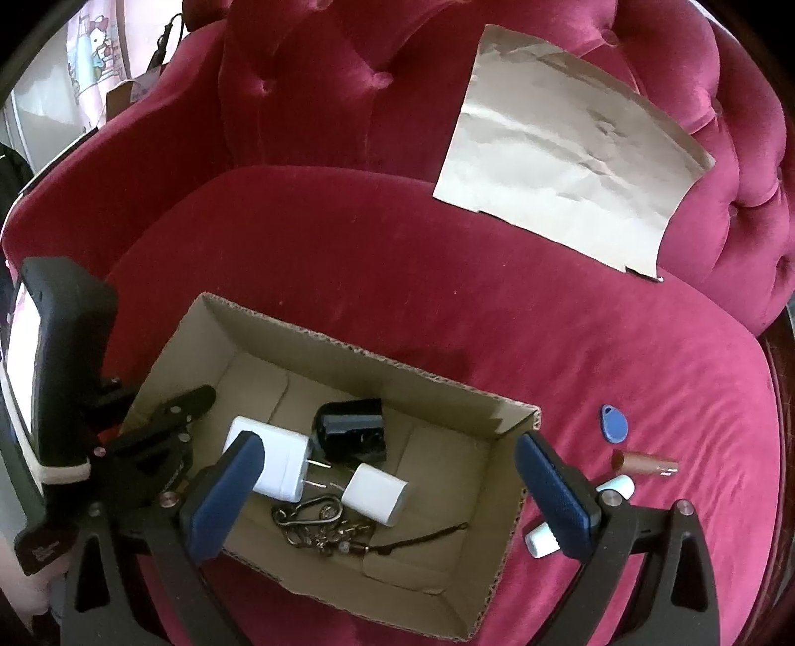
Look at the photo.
The black adapter is approximately 0.040 meters in width.
Weighing the blue tag against the black adapter for camera distance, the nearer is the black adapter.
Of the pair the box and the red sofa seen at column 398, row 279, the one farther out is the red sofa.
From the viewpoint of this photo, the small white plug is 0.148 meters away.
